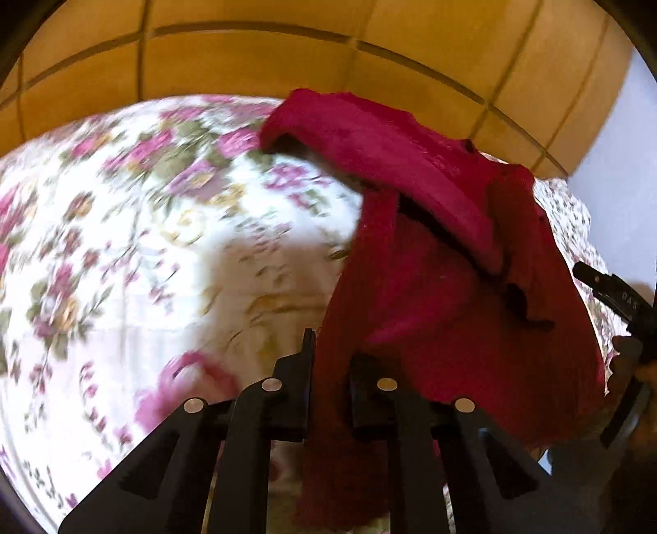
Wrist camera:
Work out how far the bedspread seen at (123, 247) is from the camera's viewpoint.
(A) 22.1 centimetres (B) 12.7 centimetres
(B) 12.7 centimetres

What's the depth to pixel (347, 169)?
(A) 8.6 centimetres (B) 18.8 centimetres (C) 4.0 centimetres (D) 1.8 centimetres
(B) 18.8 centimetres

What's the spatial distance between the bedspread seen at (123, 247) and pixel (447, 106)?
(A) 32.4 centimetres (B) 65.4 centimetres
(B) 65.4 centimetres

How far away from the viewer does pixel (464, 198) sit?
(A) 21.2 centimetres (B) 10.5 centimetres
(A) 21.2 centimetres

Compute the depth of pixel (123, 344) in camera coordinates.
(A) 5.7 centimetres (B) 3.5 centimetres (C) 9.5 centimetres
(C) 9.5 centimetres

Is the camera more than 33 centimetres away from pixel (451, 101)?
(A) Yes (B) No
(A) Yes

